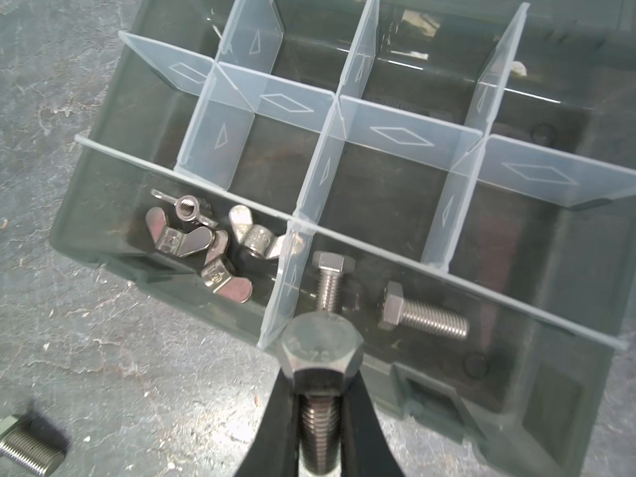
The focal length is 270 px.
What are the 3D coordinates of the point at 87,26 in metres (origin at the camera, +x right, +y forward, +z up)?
(-0.215, 0.243, 0.185)

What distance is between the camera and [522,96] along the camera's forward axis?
168 mm

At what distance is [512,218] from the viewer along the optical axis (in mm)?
165

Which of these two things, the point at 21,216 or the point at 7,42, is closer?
the point at 21,216

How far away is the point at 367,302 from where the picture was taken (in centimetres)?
17.9

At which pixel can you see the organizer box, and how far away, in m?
(565,371), 0.130 m

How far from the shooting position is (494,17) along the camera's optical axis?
0.133 m

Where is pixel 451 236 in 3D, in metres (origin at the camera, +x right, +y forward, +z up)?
(0.060, 0.119, 0.001)

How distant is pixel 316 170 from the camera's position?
138mm

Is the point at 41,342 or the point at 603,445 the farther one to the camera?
the point at 41,342

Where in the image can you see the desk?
[69,165]

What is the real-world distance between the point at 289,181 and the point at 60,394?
238 mm

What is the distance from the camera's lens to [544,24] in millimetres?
128

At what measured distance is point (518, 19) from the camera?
0.395 ft

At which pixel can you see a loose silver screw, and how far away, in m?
[22,450], 0.200 m

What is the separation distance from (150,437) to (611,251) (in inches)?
11.76

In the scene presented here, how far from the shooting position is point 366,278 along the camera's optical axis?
18.0cm

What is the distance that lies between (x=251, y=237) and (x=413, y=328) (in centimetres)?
11.8

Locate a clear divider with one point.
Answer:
(288, 280)

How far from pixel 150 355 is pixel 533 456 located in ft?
0.784

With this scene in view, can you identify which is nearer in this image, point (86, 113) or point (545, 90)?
point (545, 90)
